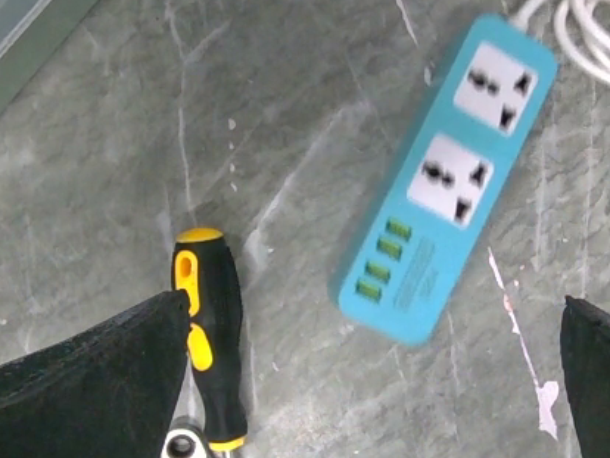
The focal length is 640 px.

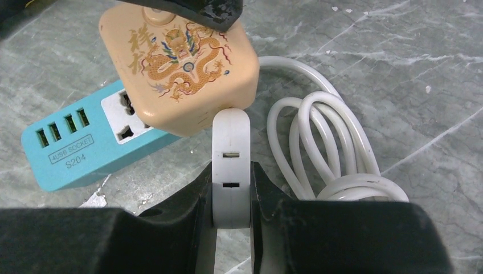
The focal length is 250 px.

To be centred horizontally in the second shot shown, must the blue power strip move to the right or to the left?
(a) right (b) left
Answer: a
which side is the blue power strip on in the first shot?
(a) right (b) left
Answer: a
